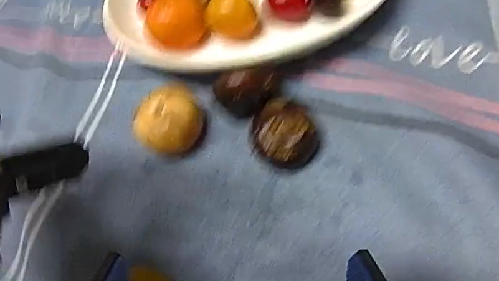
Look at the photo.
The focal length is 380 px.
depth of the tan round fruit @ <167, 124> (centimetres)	22.9
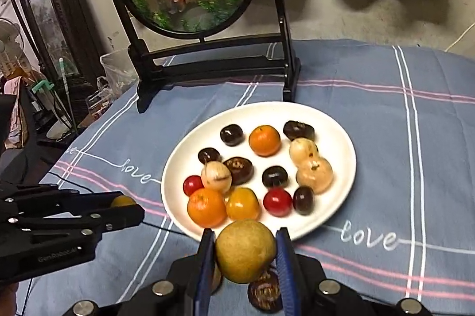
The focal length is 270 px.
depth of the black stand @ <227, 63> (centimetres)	53.2
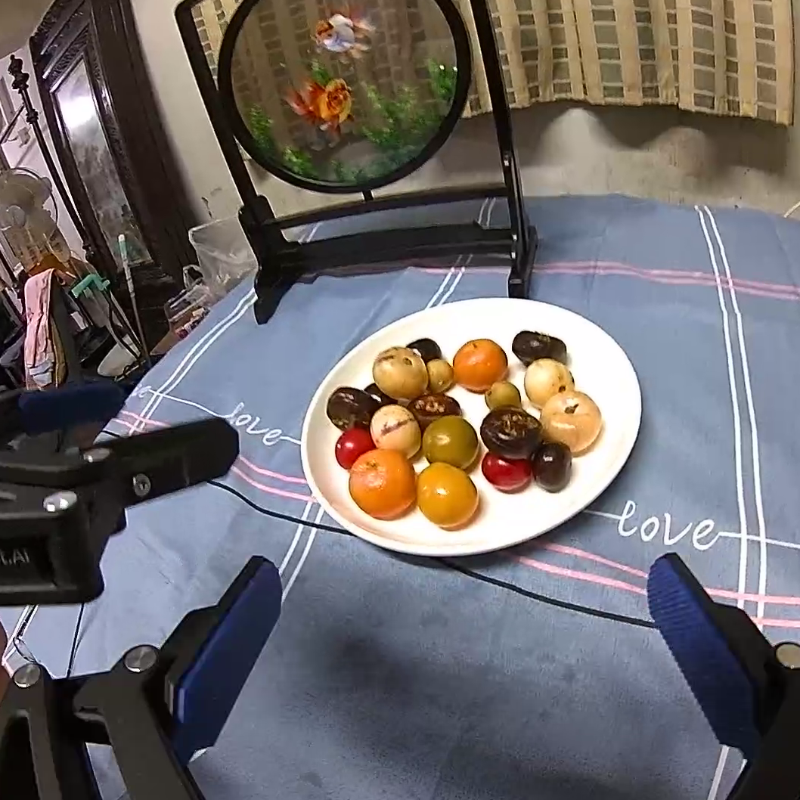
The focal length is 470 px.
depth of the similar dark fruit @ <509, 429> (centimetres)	29.4
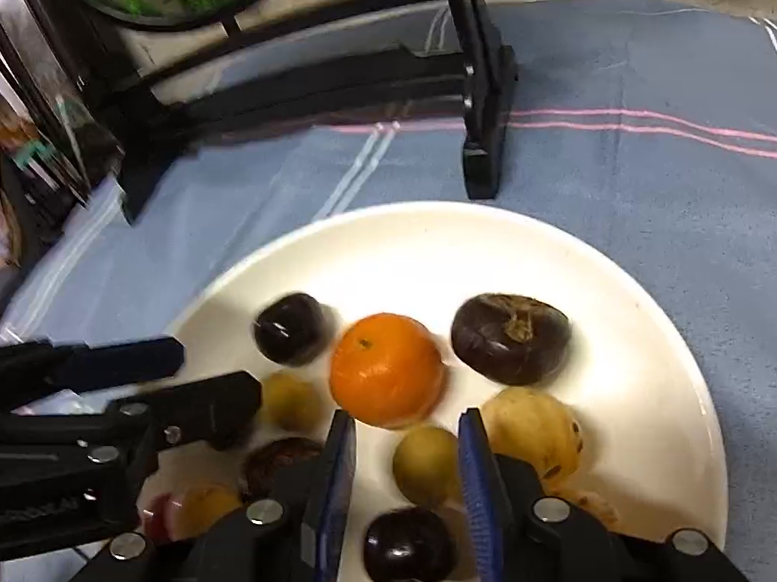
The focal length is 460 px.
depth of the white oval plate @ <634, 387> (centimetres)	14.6
